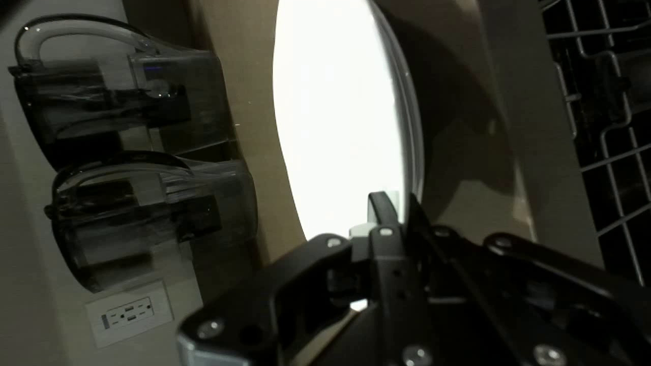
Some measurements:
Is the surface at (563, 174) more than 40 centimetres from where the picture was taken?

No

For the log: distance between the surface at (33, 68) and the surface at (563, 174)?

~58.7 centimetres

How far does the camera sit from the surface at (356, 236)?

~13.4 centimetres

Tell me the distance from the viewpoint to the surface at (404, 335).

~7.4 centimetres

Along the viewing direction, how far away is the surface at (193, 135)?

~60.3 centimetres

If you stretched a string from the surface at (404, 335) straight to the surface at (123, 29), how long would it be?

~56.2 centimetres

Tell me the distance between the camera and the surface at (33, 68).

~47.5 centimetres

